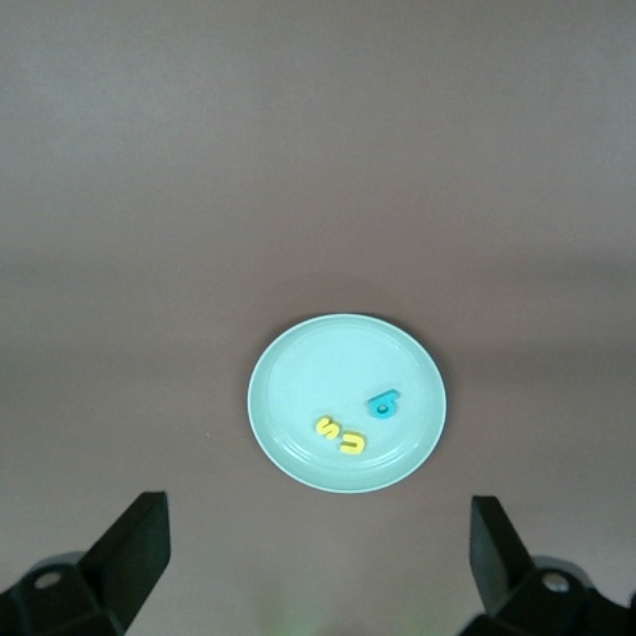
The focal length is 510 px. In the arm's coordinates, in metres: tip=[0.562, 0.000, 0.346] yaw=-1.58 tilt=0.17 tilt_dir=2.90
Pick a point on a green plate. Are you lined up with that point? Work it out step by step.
Green plate: at (290, 398)
Where the gripper would land: (357, 282)
Offset right in the picture ≈ -0.071 m
Offset up in the picture ≈ -0.121 m
Picture right, in the arm's axes = (cos(yaw), sin(yaw)) = (cos(-1.58), sin(-1.58)) = (-0.009, -1.000)
Picture up, in the arm's axes = (-sin(yaw), cos(yaw)) = (1.000, -0.009)
Move = offset right × picture right + offset up × picture up = -0.071 × (-0.009, -1.000) + (-0.121) × (1.000, -0.009) = (-0.120, 0.072) m
New position = tip + move = (0.562, 0.000) + (-0.120, 0.072) = (0.442, 0.072) m
Length of the move = √((-0.120)² + 0.072²) = 0.140 m
Lined up (within 0.02 m)? 0.140 ≥ 0.02, so no
